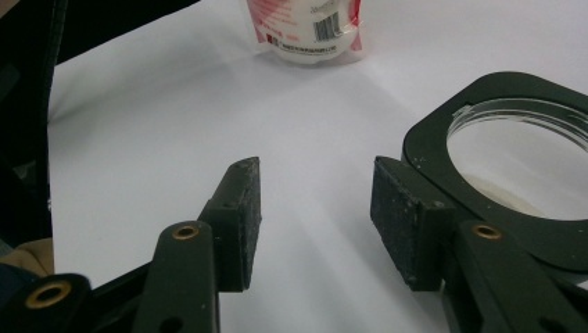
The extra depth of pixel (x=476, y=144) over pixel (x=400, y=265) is 12.6 cm.
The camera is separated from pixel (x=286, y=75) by 29.9 cm.
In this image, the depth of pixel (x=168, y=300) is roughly 5.1 cm.
